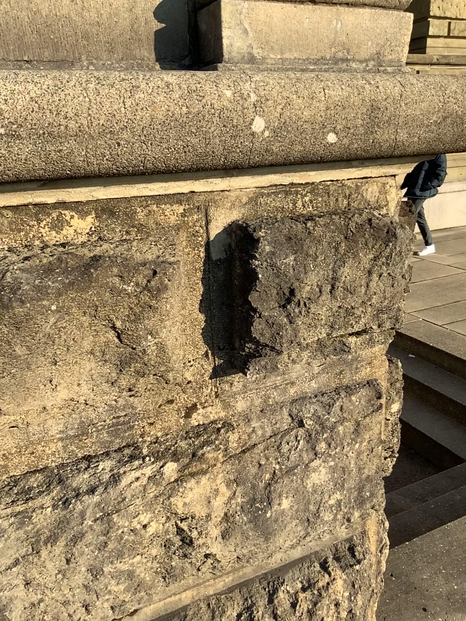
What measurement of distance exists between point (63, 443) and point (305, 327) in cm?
52

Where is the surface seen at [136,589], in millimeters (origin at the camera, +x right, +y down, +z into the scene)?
(-194, 579, 1043)

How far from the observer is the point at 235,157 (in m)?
0.83

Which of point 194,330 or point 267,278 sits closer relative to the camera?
point 267,278

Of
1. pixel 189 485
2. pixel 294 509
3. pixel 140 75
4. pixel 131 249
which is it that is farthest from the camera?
pixel 294 509

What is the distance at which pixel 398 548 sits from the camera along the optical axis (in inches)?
86.3

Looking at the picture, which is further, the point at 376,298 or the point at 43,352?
the point at 376,298

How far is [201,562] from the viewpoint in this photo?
3.60 ft

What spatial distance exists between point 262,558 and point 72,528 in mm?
482

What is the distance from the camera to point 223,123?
2.59 feet

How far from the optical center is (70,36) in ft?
2.94

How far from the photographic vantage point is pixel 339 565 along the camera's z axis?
131 cm

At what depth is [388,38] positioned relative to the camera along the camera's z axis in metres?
1.03

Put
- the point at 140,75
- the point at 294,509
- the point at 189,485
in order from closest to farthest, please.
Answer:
1. the point at 140,75
2. the point at 189,485
3. the point at 294,509

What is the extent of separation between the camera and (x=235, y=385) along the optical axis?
1114mm

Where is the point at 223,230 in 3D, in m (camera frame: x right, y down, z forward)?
(-0.02, -0.14, 0.98)

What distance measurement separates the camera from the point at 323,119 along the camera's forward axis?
0.86 metres

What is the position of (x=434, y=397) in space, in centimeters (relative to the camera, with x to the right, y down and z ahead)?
(152, 71, 388)

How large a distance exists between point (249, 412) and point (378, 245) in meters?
0.45

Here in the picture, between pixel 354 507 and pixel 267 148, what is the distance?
900 mm

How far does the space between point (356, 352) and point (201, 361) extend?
0.37 meters

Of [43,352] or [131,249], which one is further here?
[131,249]

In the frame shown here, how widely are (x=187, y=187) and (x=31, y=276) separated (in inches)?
12.9
